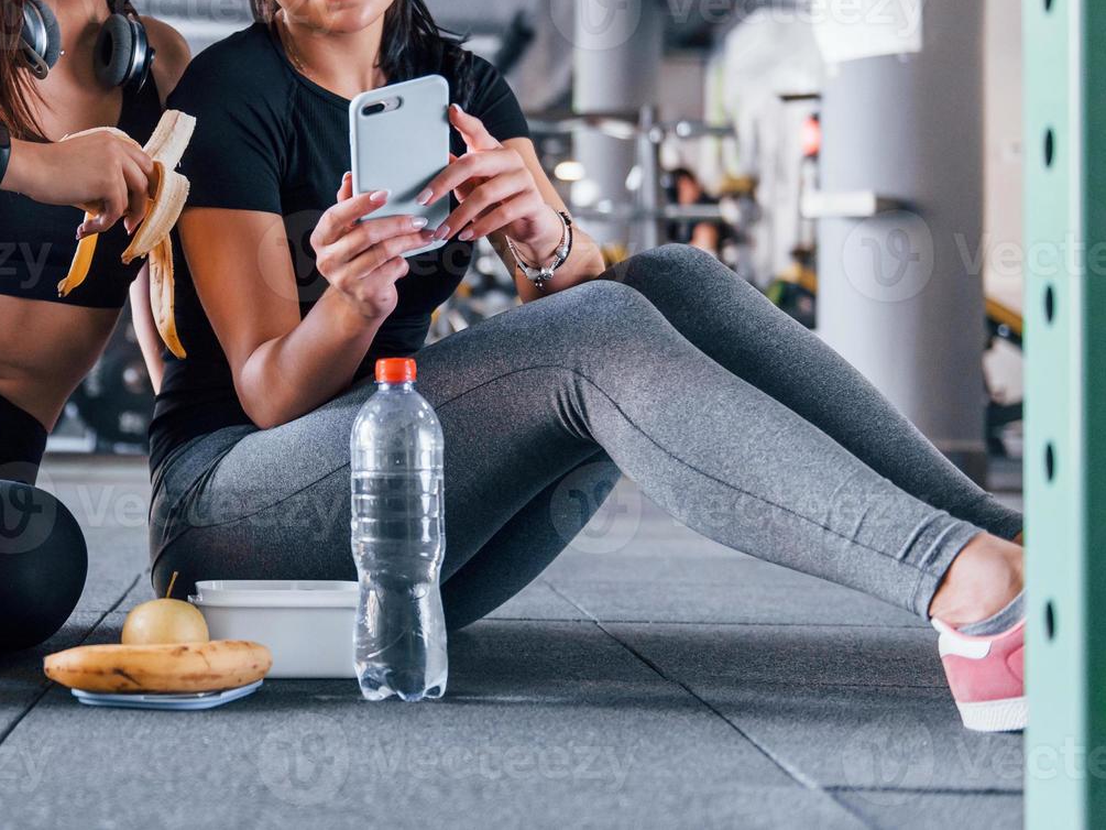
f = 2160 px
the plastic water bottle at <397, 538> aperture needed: 0.07 metres.
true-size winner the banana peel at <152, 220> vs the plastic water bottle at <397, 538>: The plastic water bottle.
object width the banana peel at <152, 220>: 0.08 metres.
